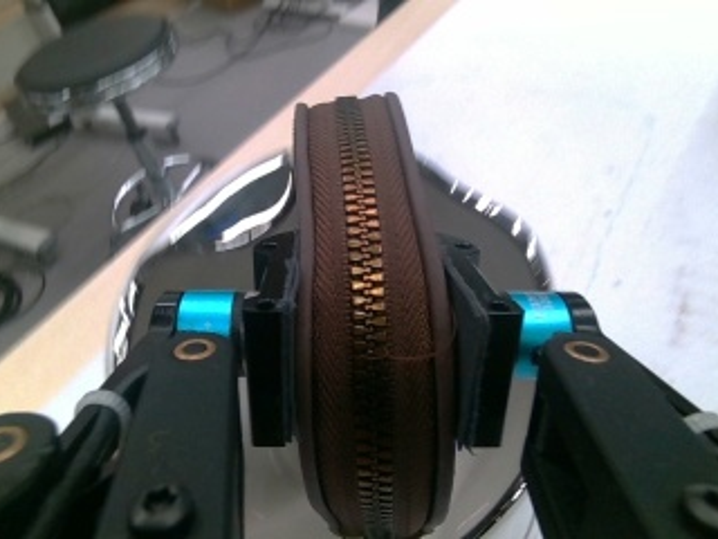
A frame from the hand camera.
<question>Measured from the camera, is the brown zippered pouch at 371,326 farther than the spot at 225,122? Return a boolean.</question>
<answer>False</answer>
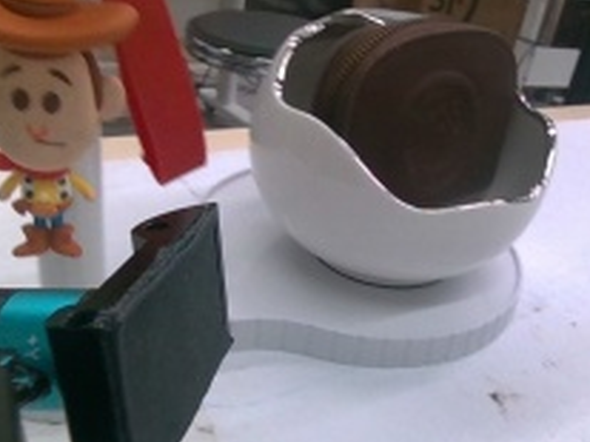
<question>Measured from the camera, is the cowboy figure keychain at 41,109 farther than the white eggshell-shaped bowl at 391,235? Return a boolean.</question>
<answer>False</answer>
